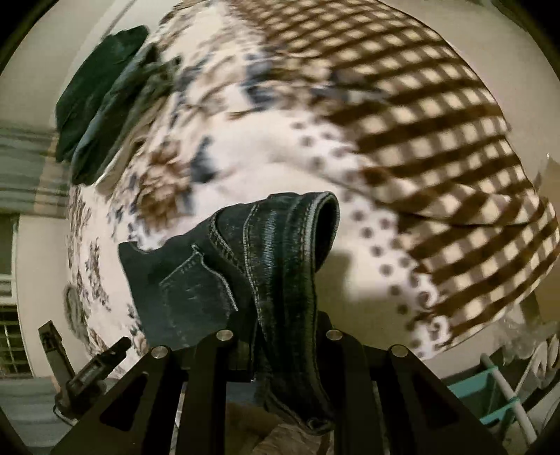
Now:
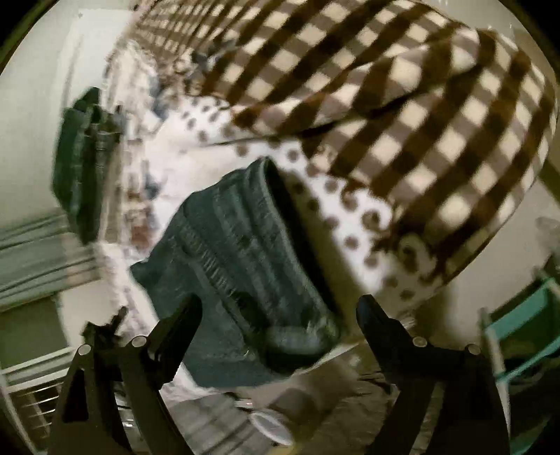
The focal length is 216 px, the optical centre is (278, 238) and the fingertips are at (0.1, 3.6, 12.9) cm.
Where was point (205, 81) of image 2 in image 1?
[340, 110]
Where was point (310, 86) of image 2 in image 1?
[426, 179]
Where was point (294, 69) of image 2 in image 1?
[425, 160]
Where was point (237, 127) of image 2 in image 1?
[361, 179]
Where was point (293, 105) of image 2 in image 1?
[413, 189]
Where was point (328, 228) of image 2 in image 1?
[390, 293]
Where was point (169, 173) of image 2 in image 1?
[241, 168]
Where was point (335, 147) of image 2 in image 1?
[422, 236]
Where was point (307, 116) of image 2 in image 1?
[418, 205]
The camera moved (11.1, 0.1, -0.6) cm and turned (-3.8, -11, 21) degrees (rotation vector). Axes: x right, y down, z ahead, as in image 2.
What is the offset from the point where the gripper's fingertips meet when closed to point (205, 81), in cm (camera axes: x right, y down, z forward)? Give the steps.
Match in image 1: (340, 110)
Lens distortion: too large to triangulate
Depth ≈ 15.8 cm
Right of the camera ≈ -7.0 cm
Down from the camera ≈ -15.1 cm
Offset = (right, down, depth) - fingertips = (-7.0, -15.1, 15.8) - (0.1, 3.6, 12.9) = (-7.1, -18.7, 2.9) cm
Would the fingertips close on that exact spot? no
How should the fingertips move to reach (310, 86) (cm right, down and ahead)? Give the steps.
Match in image 1: (426, 179)
Lens distortion: too large to triangulate
Depth ≈ 13.6 cm
Right of the camera ≈ 2.5 cm
Down from the camera ≈ -11.8 cm
Offset = (right, down, depth) - fingertips = (2.5, -11.8, 13.6) - (0.1, 3.6, 12.9) = (2.4, -15.4, 0.7) cm
Would the fingertips close on that exact spot? no
